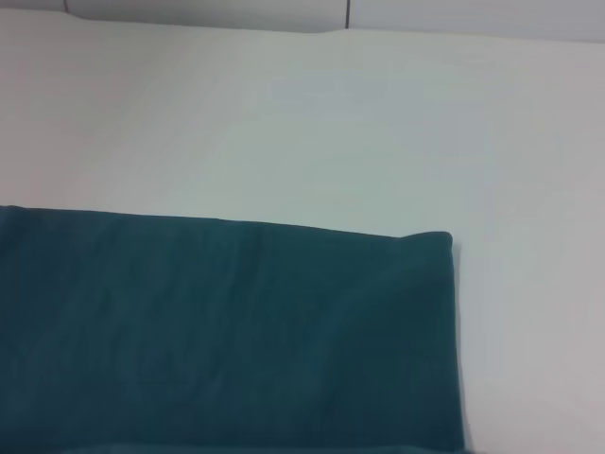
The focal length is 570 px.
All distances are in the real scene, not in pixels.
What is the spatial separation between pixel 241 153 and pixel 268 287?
0.586ft

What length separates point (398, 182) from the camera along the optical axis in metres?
0.504

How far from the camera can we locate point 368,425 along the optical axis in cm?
32.2

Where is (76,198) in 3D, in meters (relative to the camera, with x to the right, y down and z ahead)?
(-0.193, -0.026, 0.480)

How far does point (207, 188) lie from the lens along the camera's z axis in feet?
1.620

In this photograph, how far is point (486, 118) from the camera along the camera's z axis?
0.594 metres

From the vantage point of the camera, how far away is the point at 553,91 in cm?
64.1

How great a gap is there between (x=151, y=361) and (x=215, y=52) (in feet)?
1.544

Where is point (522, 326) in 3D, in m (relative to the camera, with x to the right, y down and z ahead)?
(0.141, 0.064, 0.379)

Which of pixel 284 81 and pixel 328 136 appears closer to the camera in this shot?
pixel 328 136

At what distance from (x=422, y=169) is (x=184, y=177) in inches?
8.39

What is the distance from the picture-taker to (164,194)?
0.487 metres

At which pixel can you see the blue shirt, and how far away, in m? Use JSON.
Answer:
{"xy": [228, 331], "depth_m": 0.371}

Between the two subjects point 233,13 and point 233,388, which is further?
point 233,13

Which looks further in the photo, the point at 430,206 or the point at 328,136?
the point at 328,136

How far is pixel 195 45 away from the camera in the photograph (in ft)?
2.393

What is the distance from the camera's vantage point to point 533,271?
0.419 metres

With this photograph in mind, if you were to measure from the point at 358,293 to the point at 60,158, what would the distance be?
0.309 m
